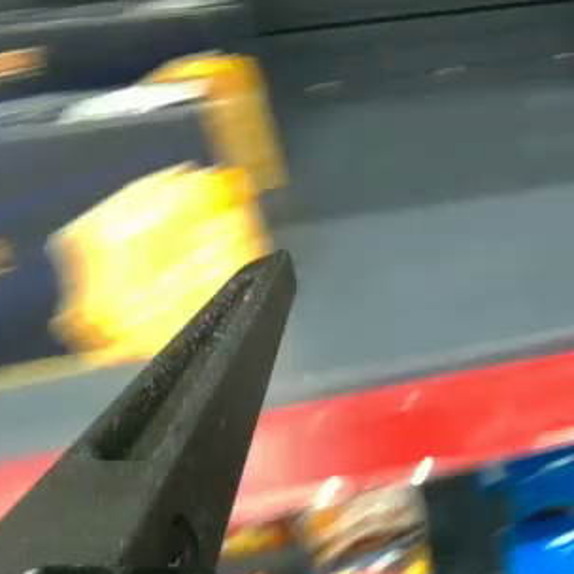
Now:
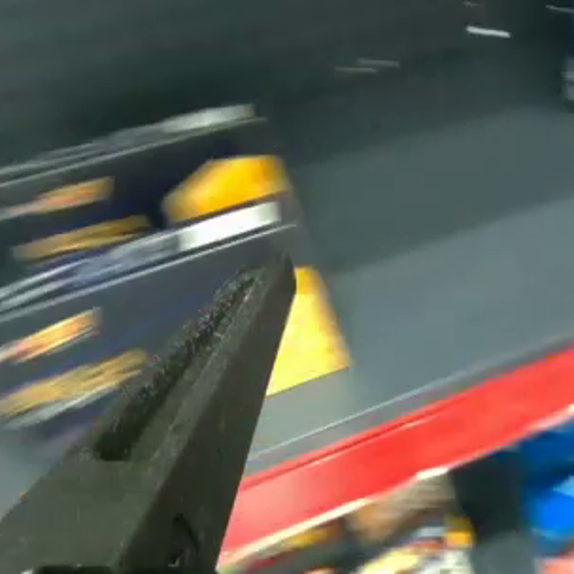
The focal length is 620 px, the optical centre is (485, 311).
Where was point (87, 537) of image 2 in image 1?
on the gripper
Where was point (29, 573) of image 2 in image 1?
on the gripper
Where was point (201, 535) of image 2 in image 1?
on the gripper
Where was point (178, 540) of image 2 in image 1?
on the gripper
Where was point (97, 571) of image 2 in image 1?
on the gripper
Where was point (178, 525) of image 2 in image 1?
on the gripper
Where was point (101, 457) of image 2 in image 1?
on the gripper
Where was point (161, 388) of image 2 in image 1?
on the gripper
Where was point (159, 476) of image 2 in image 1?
on the gripper
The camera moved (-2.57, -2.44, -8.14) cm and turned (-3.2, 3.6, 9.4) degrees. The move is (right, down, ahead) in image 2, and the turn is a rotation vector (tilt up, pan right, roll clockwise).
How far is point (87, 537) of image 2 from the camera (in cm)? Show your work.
In image 1: it moves with the camera, so can't triangulate
Depth by eye ≈ 6.5 cm
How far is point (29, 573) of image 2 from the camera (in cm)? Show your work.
In image 1: it moves with the camera, so can't triangulate
Depth by eye ≈ 6.1 cm
